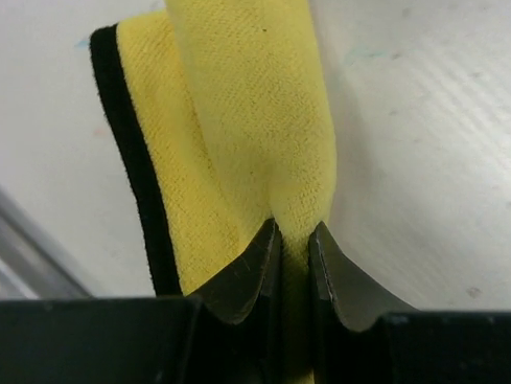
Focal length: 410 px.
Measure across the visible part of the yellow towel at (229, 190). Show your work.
Actual size ≈ 7.4 cm
Edges: (139, 209), (334, 169)
Size in pixels = sqrt((334 - 139)^2 + (209 - 169)^2) = 199 px
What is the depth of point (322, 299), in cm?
8.2
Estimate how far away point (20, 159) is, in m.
0.19
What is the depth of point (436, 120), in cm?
15.2
